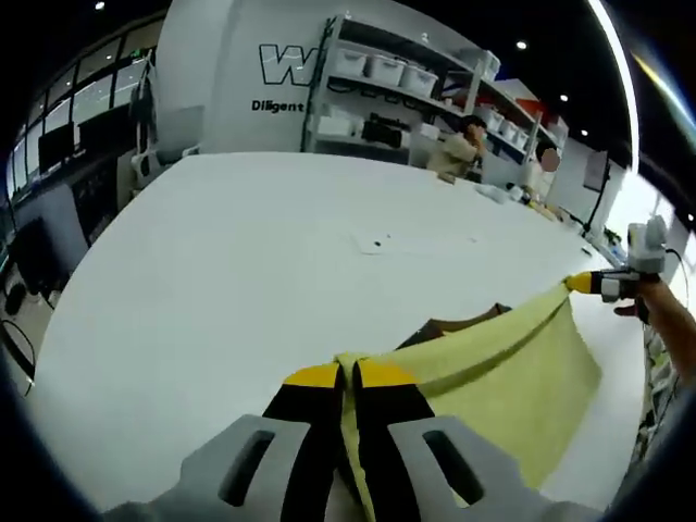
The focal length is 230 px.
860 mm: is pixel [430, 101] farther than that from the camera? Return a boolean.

true

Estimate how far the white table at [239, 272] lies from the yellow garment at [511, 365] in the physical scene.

300 mm

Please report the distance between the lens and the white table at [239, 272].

231 mm

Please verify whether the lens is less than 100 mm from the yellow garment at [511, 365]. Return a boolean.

false

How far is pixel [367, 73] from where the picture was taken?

1475 mm

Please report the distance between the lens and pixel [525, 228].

627 mm

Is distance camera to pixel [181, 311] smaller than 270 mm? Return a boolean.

true

